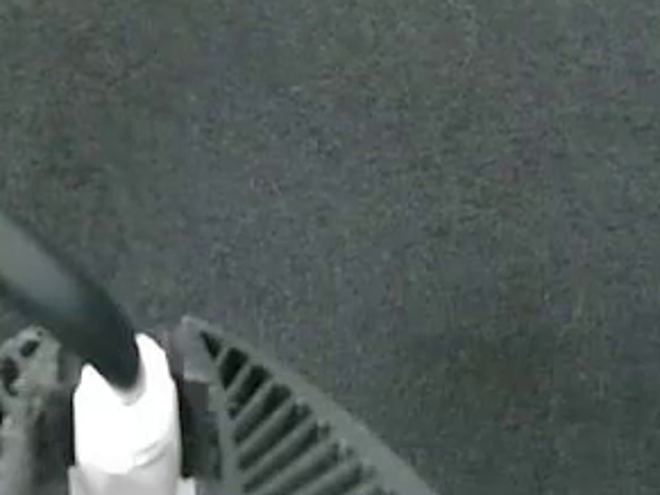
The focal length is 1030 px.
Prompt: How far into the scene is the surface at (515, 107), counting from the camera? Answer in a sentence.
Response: Seen from the camera, the surface at (515, 107) lies at a depth of 9.2 inches.

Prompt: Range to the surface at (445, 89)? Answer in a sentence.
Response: The surface at (445, 89) lies at roughly 9.2 inches from the camera.

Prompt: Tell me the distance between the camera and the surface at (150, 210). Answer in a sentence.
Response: From the viewpoint of this photo, the surface at (150, 210) is 8.6 inches away.

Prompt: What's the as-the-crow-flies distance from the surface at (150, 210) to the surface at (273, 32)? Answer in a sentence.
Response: A straight line from the surface at (150, 210) to the surface at (273, 32) would be 2.1 inches long.

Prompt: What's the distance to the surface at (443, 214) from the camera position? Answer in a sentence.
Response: From the look of it, the surface at (443, 214) is 8.7 inches from the camera.

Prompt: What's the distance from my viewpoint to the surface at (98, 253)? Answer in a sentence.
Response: Along the camera's viewing axis, the surface at (98, 253) is 8.4 inches out.

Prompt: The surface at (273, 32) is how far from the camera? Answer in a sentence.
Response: The distance from the camera to the surface at (273, 32) is 9.3 inches.

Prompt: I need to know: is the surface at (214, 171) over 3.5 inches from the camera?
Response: yes

